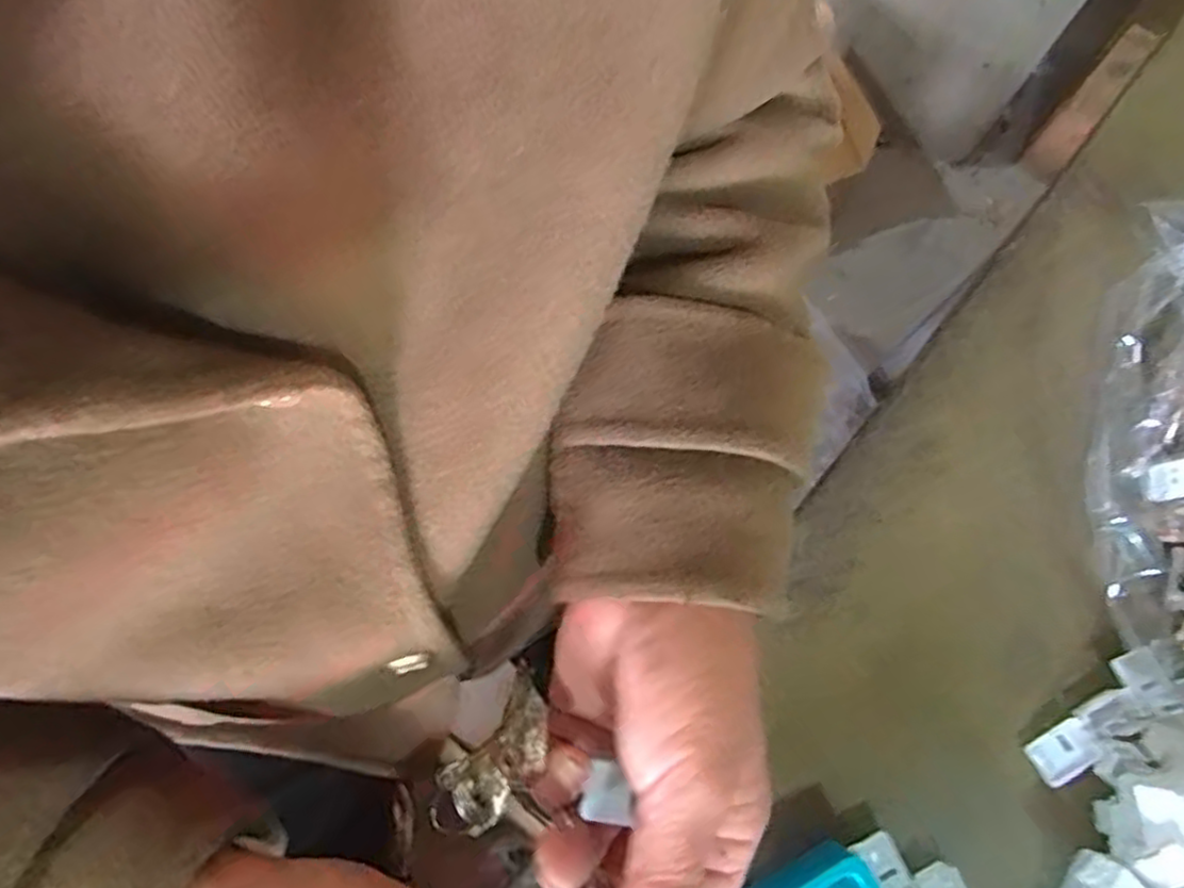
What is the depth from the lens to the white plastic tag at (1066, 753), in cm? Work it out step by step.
Opposite edges: (1036, 771), (1094, 732)
Real span parallel to the image plane ~ 3.1 cm
Apparent span = sqrt((1094 - 1036)**2 + (771 - 732)**2) = 70 px
Focal length ~ 740 px
Depth = focal length * real span / apparent span = 740 * 3.1 / 70 = 32.8 cm
